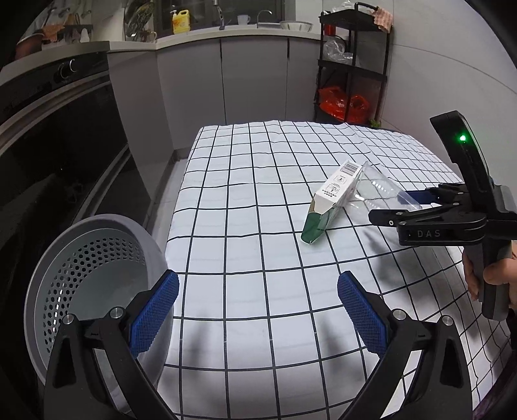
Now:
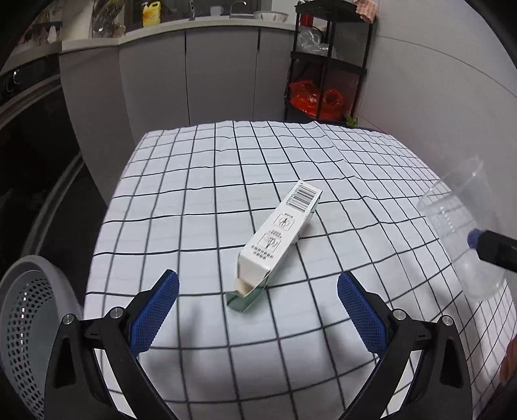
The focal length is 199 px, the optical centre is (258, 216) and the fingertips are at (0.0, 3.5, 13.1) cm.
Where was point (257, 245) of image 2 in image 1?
[326, 189]
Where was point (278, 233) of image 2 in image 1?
[337, 185]
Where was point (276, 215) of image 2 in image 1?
[334, 176]
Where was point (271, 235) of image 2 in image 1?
[333, 185]
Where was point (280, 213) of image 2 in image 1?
[337, 175]
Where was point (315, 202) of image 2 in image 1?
[356, 171]
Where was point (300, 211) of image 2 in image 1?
[350, 175]
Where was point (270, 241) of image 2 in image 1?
[333, 188]
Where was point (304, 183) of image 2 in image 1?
[347, 160]
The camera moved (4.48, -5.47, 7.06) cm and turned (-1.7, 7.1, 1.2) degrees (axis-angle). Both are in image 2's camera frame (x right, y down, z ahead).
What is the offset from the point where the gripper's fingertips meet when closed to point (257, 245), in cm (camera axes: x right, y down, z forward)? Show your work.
Same point in image 1: (326, 189)
Lens distortion: small
Without the rotation = (326, 189) rotated by (1.7, -7.1, -1.2) degrees = (299, 183)
Disparity in y = 183 - 245 = -62 px
Pixels from centre = 183 - 216 = -33 px
Depth = (focal length * move down - pixels from centre * move ahead) / disparity = (199 * (-5.47) - (-33) * 7.06) / (-62) = (-1088.53 - (-232.98)) / (-62) = -855.55 / (-62) = 13.8 cm
Right of the camera = (x - centre x) * depth / focal length = (257 - 258) * 13.8 / 199 = -0.1 cm
Down from the camera = (y - centre y) * depth / focal length = (245 - 216) * 13.8 / 199 = 2.0 cm
Offset = (right, down, depth) - fingertips = (-0.1, 2.0, 13.8) - (0.0, 3.5, 13.1) = (-0.1, -1.5, 0.7) cm
Between the fingers? maybe
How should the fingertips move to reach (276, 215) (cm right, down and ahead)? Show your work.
Same point in image 1: (334, 176)
Lens distortion: too large to triangulate
Estimated depth ~ 15.5 cm
Right of the camera = (x - centre x) * depth / focal length = (276 - 258) * 15.5 / 199 = 1.4 cm
Down from the camera = (y - centre y) * depth / focal length = (215 - 216) * 15.5 / 199 = -0.1 cm
Offset = (right, down, depth) - fingertips = (1.4, -0.1, 15.5) - (0.0, 3.5, 13.1) = (1.4, -3.6, 2.4) cm
Between the fingers? no
